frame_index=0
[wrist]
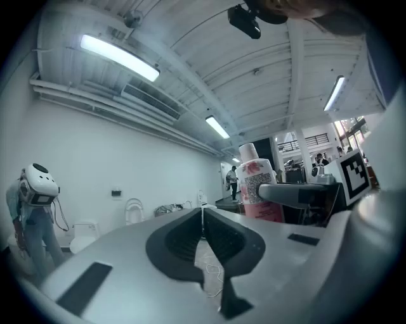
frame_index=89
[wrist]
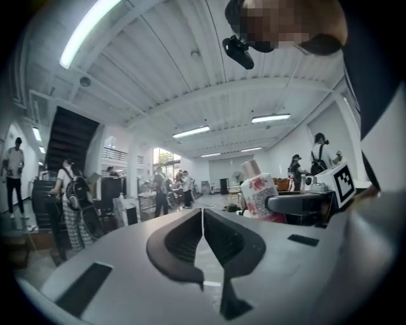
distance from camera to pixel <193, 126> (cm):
316
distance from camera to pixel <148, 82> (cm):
134
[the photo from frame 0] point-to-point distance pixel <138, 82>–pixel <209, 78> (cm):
125
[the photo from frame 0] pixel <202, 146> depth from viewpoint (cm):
344
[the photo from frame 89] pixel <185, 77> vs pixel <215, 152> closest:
pixel <185, 77>
